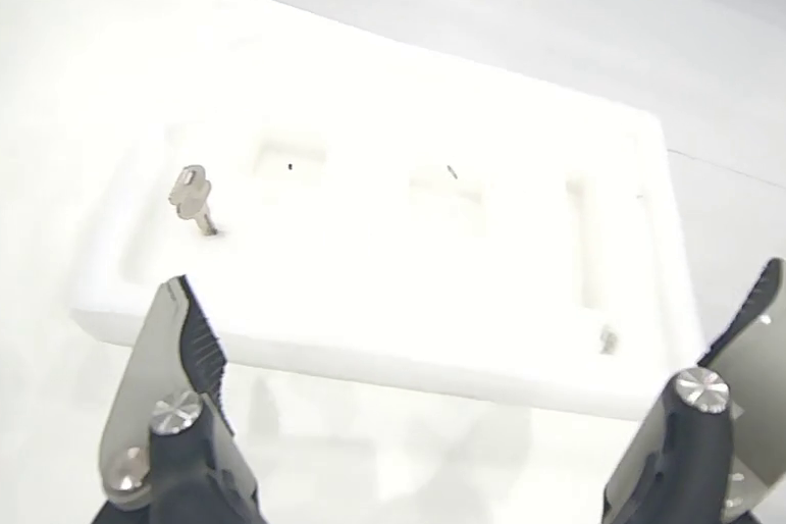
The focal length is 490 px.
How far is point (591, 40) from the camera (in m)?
1.46
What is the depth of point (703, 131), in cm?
139.3
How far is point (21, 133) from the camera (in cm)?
25.8
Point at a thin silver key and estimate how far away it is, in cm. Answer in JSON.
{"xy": [191, 190], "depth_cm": 19.8}
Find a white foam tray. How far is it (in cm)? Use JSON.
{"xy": [485, 238], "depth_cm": 24.7}
